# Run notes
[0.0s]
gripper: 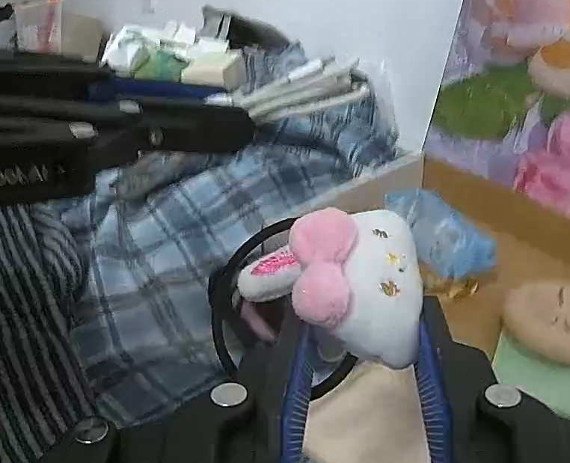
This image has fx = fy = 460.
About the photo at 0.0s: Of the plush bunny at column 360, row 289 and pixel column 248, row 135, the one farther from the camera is pixel column 248, row 135.
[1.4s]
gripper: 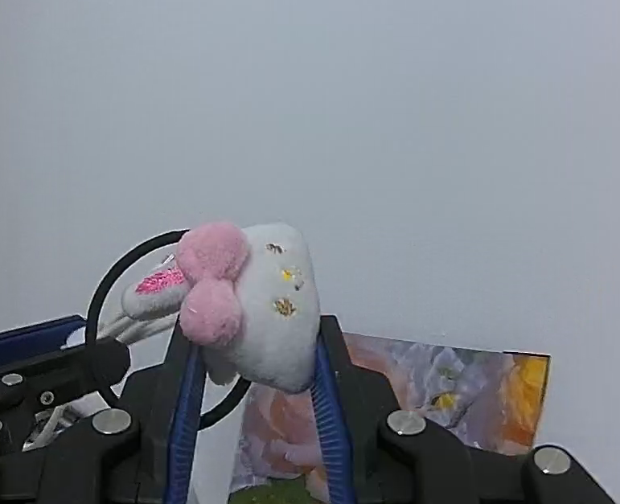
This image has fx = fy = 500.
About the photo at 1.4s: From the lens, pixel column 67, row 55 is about 0.679m away.
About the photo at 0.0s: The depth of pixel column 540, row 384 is 0.214m.
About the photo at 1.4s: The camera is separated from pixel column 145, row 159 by 0.604m.
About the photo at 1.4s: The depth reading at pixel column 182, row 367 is 0.094m.
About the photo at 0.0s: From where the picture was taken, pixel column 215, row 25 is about 0.664m away.
